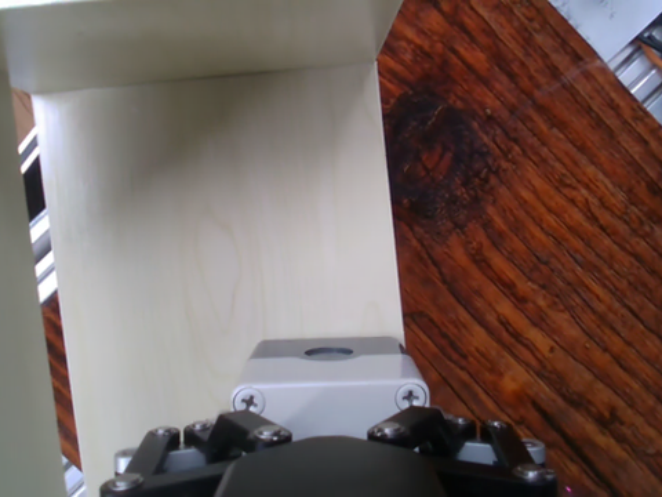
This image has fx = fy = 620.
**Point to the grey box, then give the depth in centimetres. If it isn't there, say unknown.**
(328, 384), 23.6cm

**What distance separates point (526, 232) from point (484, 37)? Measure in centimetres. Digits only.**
18.2

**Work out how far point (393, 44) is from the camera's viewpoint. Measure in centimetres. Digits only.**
56.3

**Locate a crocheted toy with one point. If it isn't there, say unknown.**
unknown

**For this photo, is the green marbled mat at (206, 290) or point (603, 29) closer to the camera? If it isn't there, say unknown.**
unknown

